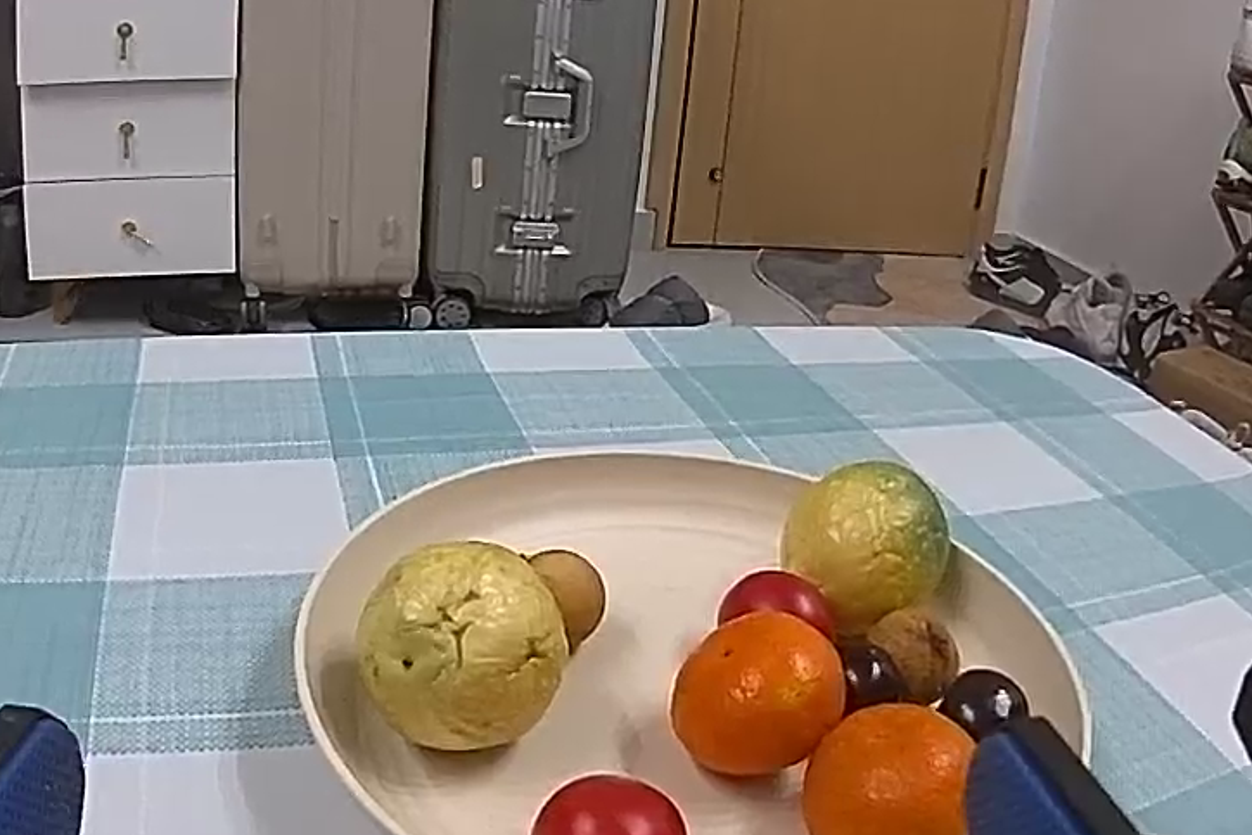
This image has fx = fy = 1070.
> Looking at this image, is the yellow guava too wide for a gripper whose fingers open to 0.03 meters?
Yes.
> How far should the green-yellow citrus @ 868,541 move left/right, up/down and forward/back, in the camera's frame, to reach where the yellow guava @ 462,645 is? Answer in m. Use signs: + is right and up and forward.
(-0.124, -0.017, -0.062)
